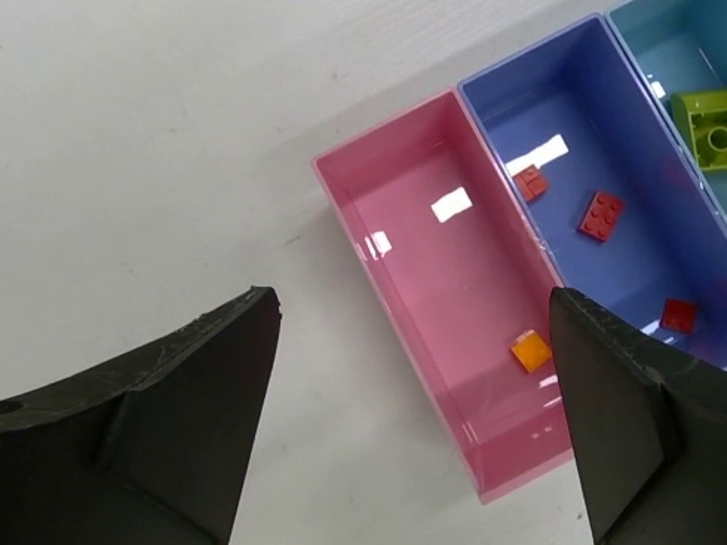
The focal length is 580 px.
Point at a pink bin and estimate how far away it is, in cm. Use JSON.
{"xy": [462, 273], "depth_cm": 31.8}
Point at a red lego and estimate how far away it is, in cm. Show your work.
Pixel: (603, 213)
Edge pixels: (592, 235), (612, 195)
Apparent size = sqrt((612 - 592)^2 + (235 - 195)^2) = 45 px
Real size: about 2.4 cm
Distance = focal length * real size / apparent size = 580 * 2.4 / 45 = 30.9 cm
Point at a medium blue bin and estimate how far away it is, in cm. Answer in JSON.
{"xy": [712, 28], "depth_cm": 30.5}
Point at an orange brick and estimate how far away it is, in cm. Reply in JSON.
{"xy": [531, 348], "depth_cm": 30.5}
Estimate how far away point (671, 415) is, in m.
0.074
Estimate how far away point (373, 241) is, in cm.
32.1
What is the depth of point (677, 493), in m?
0.072
